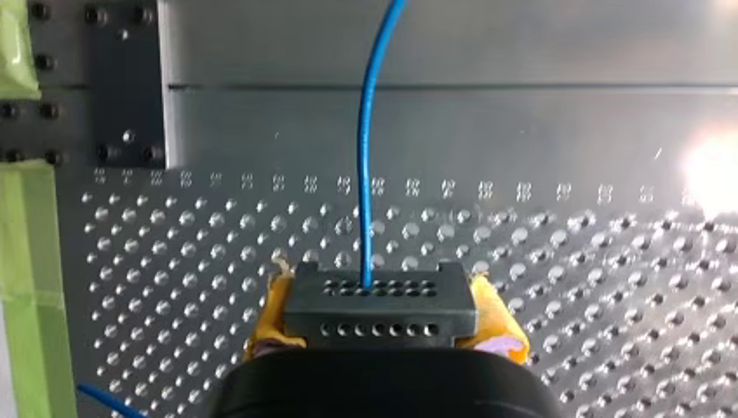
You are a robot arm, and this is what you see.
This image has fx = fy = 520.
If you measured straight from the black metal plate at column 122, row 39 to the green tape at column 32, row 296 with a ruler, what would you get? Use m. 0.188 metres
